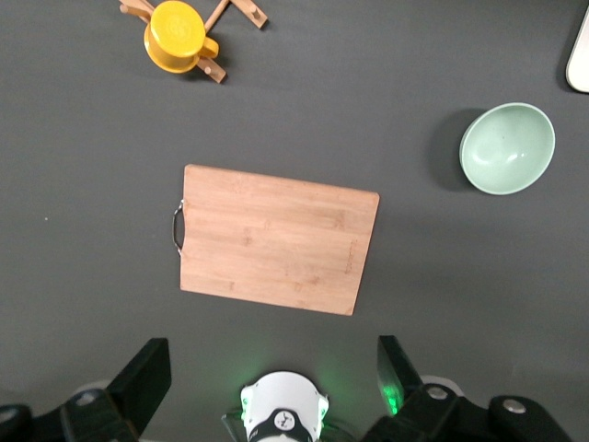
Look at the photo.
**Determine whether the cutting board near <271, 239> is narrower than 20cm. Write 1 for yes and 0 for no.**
0

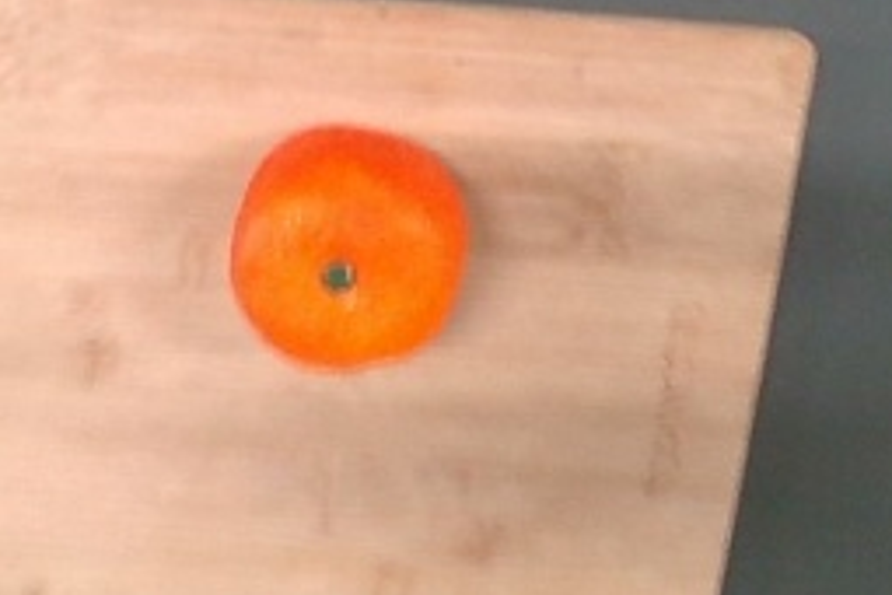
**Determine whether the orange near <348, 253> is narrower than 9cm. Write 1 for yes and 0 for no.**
1

